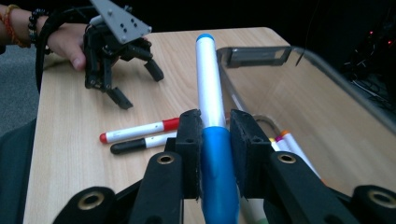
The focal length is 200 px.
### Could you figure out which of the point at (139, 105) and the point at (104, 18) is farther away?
the point at (139, 105)

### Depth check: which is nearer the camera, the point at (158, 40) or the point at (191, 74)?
the point at (191, 74)

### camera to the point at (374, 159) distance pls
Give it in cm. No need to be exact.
roughly 23 cm

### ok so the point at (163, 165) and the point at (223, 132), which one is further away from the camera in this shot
the point at (223, 132)

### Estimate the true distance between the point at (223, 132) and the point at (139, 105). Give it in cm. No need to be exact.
roughly 27 cm

